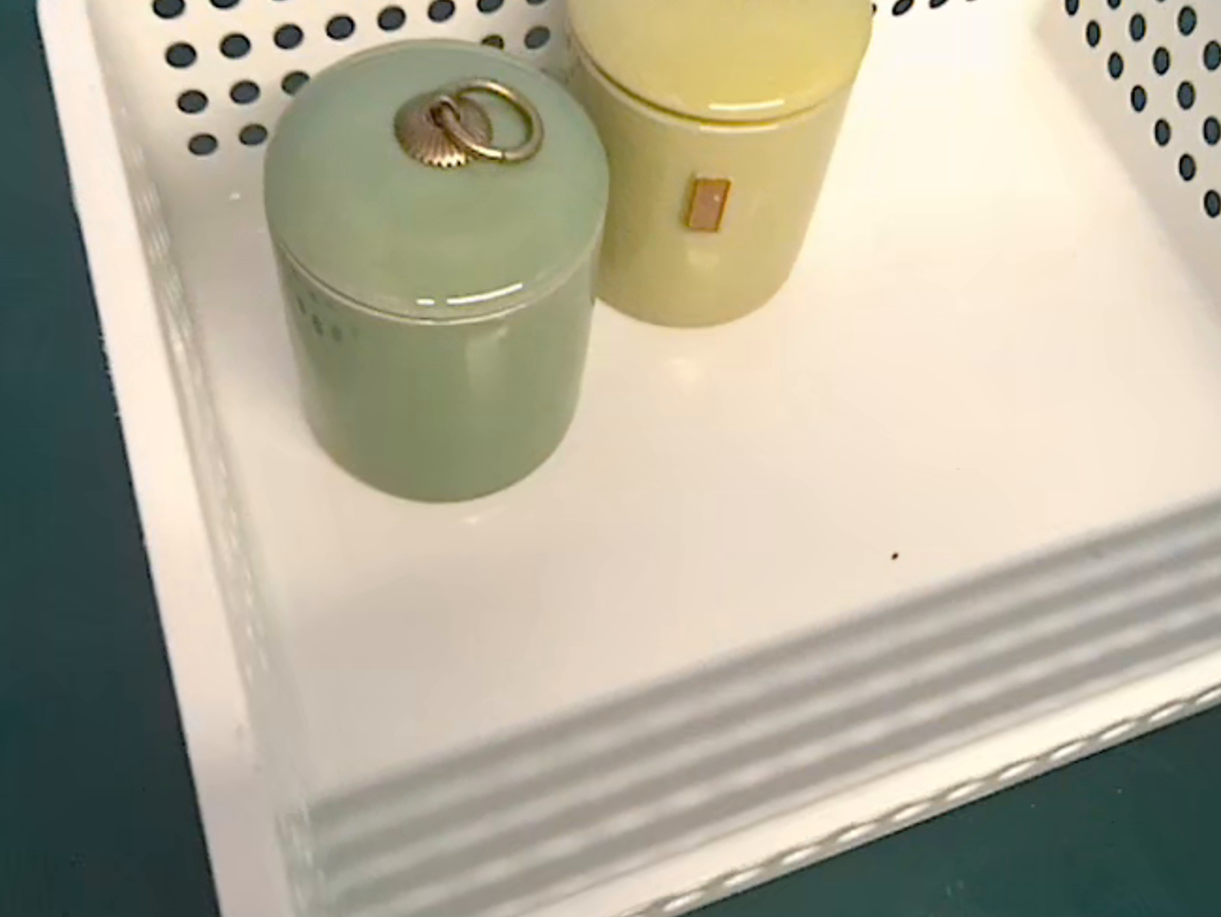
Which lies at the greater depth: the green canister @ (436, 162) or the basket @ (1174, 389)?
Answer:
the basket
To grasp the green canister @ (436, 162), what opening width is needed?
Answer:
6.9 centimetres
